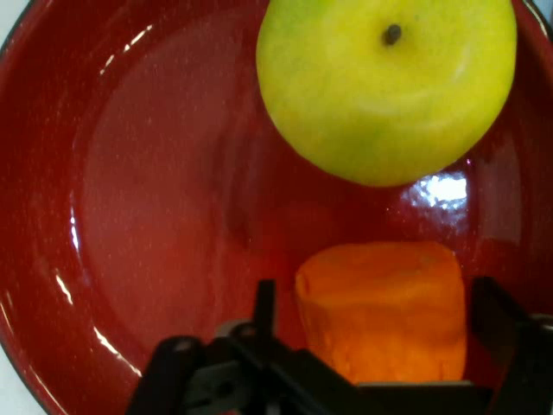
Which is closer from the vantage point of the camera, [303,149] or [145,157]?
[303,149]

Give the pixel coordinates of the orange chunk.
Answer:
(380, 312)

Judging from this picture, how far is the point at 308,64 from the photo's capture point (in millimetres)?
171

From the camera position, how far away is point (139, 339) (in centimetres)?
24.5

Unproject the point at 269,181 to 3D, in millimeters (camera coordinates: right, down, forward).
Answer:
(-4, -11, 231)

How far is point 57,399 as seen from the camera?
8.72 inches

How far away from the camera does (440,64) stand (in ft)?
0.54

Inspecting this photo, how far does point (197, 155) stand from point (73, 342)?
0.10 m

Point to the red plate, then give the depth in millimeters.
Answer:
(148, 217), 240 millimeters

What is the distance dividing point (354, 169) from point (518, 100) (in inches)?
2.77

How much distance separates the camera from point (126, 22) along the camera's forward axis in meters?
0.22

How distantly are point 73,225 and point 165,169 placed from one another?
51mm

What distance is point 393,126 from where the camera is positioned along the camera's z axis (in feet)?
0.55

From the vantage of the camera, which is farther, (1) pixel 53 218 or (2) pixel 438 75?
(1) pixel 53 218

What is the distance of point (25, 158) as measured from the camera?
0.23 meters

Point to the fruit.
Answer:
[389, 86]

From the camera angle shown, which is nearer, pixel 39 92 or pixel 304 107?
pixel 304 107

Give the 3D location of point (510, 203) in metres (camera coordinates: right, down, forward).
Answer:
(0.094, -0.001, 0.213)

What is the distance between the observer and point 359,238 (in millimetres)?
226

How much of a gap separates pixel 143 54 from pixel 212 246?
0.299 feet
